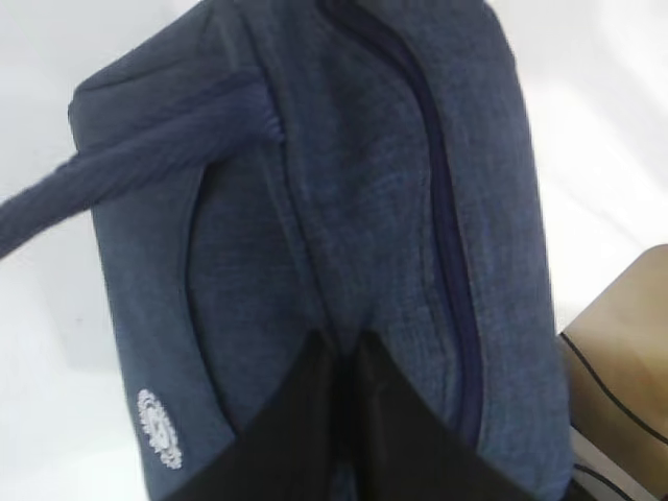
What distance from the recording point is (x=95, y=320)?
381mm

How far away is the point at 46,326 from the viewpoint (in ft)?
1.23

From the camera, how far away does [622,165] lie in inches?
19.04

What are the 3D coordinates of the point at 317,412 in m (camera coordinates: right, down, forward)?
(-0.003, 0.029, 0.083)

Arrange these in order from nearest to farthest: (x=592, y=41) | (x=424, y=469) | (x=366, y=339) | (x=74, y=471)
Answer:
(x=424, y=469) → (x=366, y=339) → (x=74, y=471) → (x=592, y=41)

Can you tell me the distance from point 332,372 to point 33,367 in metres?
0.35

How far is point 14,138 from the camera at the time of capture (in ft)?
1.28

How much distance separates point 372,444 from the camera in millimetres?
75

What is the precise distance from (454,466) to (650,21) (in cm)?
59.5

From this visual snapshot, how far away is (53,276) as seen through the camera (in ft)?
1.25

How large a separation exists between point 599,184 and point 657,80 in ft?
0.42

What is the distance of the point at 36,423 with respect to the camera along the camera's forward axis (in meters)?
0.36

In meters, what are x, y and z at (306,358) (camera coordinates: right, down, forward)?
(-0.005, 0.025, 0.102)

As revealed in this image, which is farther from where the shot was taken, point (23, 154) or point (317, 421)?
point (23, 154)

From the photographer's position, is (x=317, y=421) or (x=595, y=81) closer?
(x=317, y=421)

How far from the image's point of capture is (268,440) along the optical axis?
75mm

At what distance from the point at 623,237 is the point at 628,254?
16 millimetres
